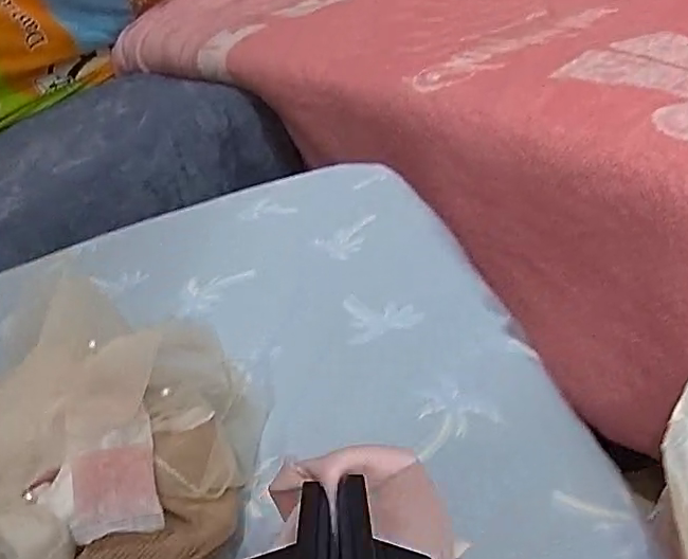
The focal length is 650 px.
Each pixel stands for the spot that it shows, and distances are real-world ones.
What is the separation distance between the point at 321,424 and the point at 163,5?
0.950 m

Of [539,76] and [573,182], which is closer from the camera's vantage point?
[573,182]

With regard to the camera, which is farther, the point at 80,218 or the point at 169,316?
the point at 80,218

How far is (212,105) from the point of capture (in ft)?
2.531

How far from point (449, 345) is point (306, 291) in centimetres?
10.2

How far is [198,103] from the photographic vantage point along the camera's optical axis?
0.773 metres

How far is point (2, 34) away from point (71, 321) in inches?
32.31

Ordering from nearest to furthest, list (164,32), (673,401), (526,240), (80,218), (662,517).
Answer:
(662,517), (673,401), (526,240), (80,218), (164,32)

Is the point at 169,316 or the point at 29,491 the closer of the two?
the point at 29,491

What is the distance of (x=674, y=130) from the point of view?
380 millimetres

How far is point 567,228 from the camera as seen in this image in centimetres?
44.1

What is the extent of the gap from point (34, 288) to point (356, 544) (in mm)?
452

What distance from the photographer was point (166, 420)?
27.3cm

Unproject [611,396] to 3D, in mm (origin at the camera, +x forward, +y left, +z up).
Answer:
(455, -200, -84)

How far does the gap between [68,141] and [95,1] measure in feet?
1.024

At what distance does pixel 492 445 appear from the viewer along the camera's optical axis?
0.274 metres

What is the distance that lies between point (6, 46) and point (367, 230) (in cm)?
76.4

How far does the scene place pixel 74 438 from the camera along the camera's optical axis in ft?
0.862

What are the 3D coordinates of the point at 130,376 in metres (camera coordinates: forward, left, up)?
(0.257, 0.087, -0.039)

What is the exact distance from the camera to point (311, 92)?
65.0cm

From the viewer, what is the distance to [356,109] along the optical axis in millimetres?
595

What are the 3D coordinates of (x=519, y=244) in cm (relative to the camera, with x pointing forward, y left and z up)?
(49.1, -13.4, 2.9)

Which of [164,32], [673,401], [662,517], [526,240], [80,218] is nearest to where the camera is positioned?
[662,517]
